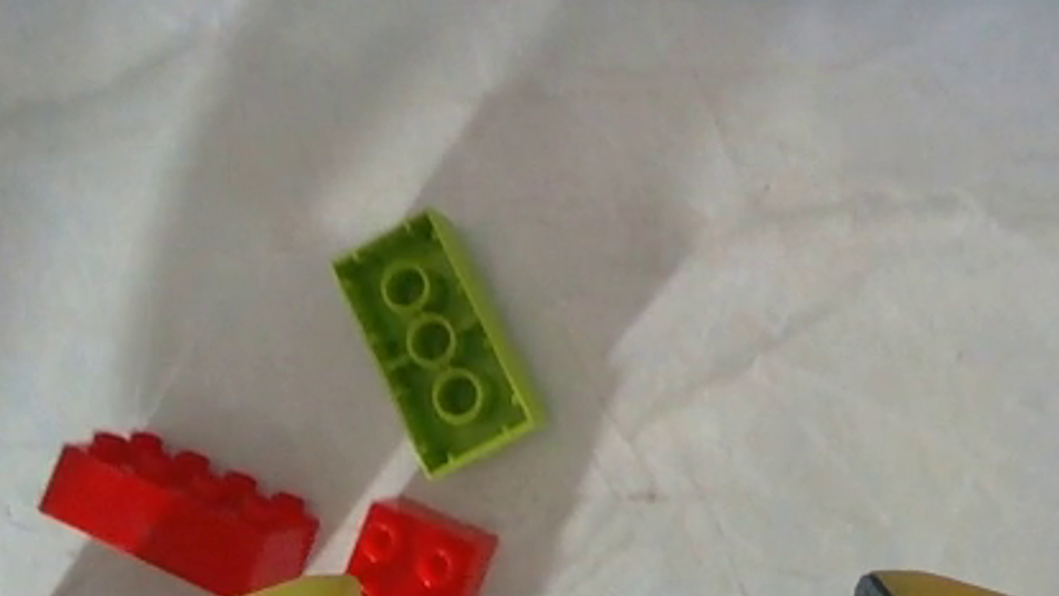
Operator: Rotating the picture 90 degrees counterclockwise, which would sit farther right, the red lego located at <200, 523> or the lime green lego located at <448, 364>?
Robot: the red lego
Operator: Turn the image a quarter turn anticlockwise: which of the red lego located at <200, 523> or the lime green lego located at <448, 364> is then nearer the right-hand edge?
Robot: the red lego
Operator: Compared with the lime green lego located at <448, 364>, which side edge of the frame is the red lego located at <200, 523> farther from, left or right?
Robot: right
